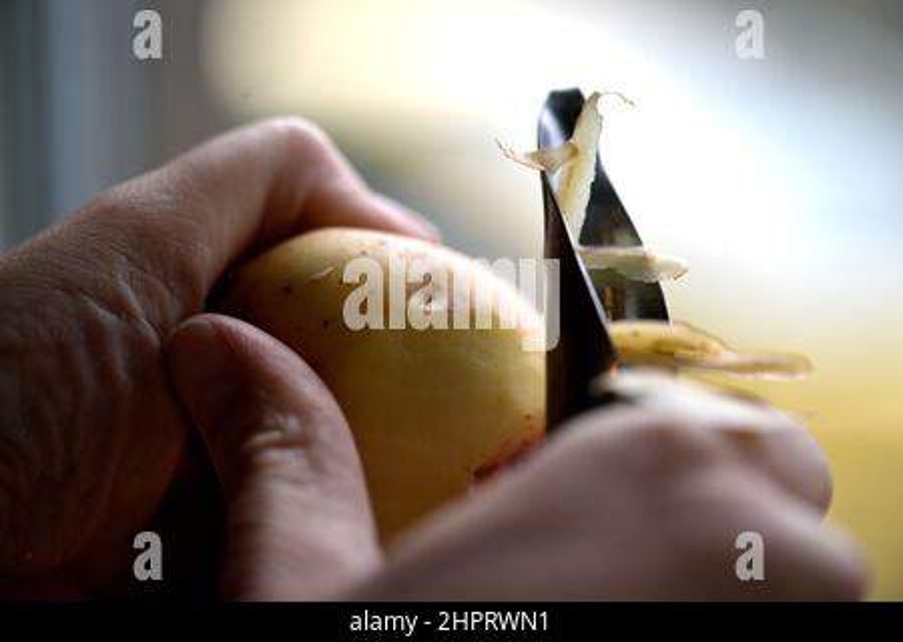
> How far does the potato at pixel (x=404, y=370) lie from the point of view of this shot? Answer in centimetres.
37 centimeters
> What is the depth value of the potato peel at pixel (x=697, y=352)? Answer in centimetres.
33 centimeters
